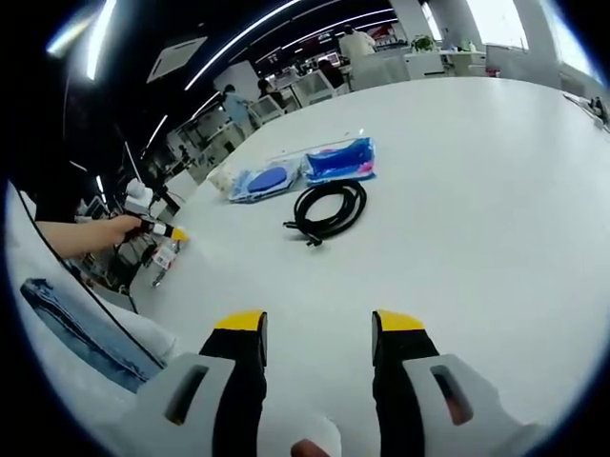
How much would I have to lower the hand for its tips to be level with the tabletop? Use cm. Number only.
5.6
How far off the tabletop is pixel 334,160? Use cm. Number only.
1.9
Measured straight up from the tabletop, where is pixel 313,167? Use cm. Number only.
1.6
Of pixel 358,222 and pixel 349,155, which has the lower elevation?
pixel 358,222
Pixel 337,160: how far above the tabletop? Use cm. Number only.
1.9
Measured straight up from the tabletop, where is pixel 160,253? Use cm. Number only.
4.7
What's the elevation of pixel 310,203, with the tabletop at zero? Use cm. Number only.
0.0
